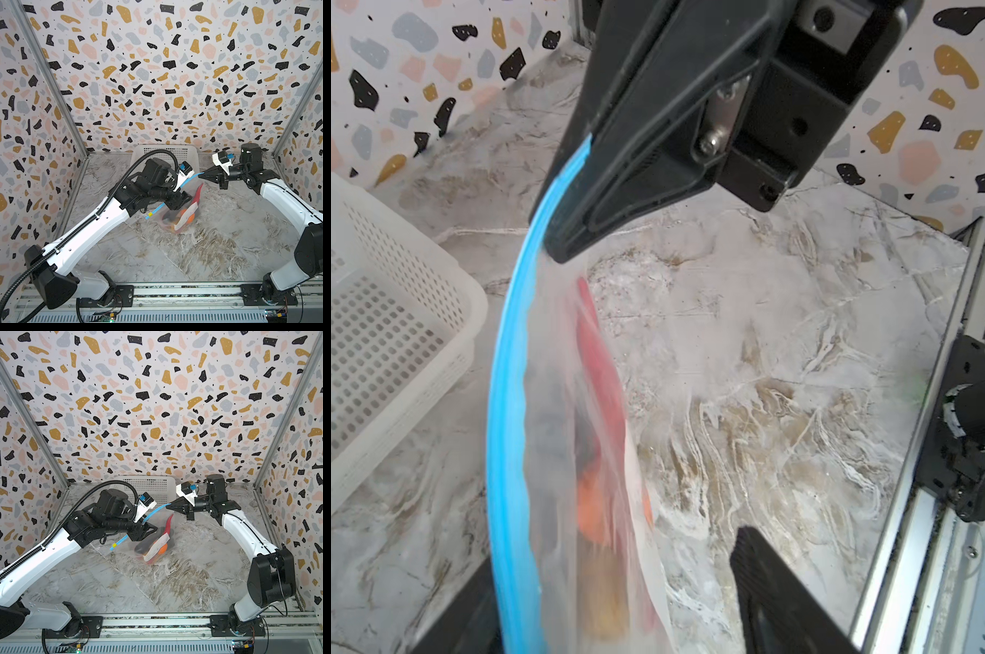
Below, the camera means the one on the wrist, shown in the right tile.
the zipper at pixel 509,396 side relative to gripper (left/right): Left.
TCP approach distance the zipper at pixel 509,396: 8 mm.
